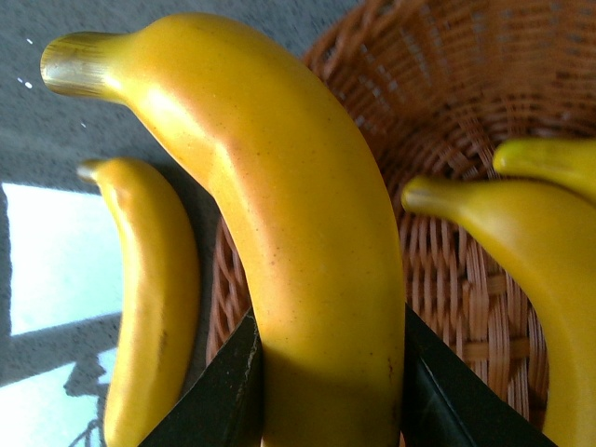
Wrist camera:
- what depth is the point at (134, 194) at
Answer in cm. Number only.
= 20.4
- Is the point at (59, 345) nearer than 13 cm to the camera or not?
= no
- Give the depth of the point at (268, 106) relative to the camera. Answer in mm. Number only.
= 74
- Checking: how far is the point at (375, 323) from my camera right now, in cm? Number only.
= 7.2
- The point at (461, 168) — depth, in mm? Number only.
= 167
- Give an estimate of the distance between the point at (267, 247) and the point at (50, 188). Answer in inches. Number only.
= 10.7
